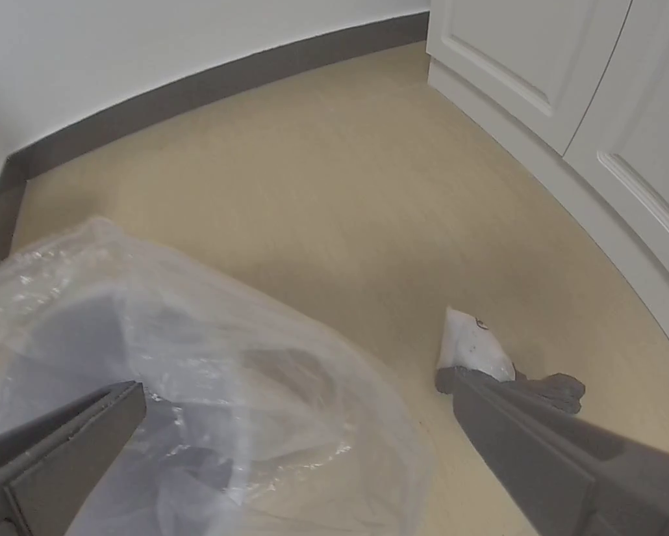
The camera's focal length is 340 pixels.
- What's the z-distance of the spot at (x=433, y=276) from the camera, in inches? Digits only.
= 19.9
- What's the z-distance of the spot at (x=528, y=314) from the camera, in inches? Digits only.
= 18.4
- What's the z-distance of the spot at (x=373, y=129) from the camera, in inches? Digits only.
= 26.4
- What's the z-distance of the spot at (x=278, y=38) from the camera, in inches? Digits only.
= 27.1
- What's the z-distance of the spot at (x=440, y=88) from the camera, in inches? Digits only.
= 28.3
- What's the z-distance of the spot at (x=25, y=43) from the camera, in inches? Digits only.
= 16.3
